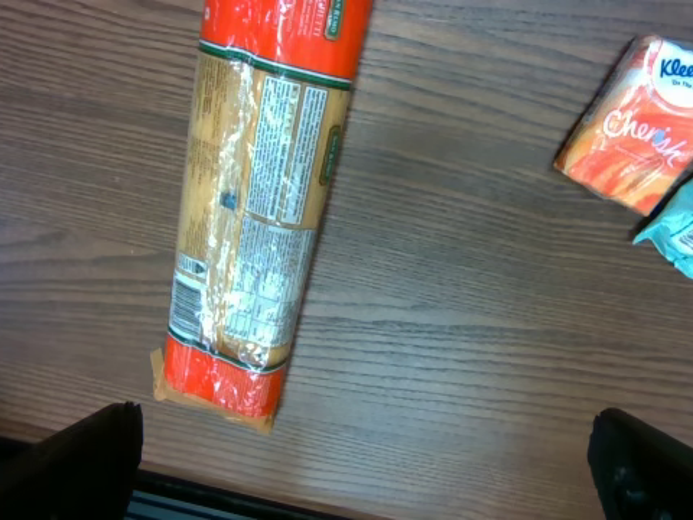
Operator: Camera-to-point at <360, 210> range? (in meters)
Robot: The distance between the camera and the point at <360, 210> comes out to 0.285 m.
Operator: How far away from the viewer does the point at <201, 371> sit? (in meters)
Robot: In camera coordinates, the point at <201, 371> has a depth of 0.314 m.
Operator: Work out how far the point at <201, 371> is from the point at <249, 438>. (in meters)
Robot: In the real scene, the point at <201, 371> and the point at <249, 438> are separated by 0.086 m, point to point.
